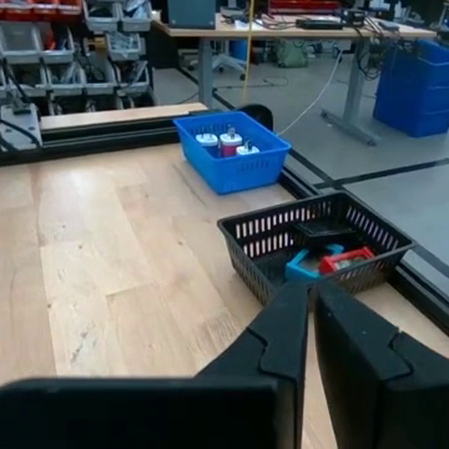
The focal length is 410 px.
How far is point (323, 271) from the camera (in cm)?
38.1
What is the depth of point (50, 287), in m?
0.366
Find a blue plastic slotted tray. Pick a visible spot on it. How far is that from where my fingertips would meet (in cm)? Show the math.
Where the fingertips would meet: at (308, 294), depth ≈ 10.9 cm
Blue plastic slotted tray: at (235, 173), depth ≈ 51.2 cm
Forward = object depth - fingertip depth = 51.2 - 10.9 = 40.3 cm
Right of the fingertips ≈ -5.3 cm
Down from the fingertips ≈ -8.3 cm
Total distance = √(forward² + right² + down²) = √(40.3² + (-5.3)² + (-8.3)²) = 41.5 cm
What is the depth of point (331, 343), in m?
0.084
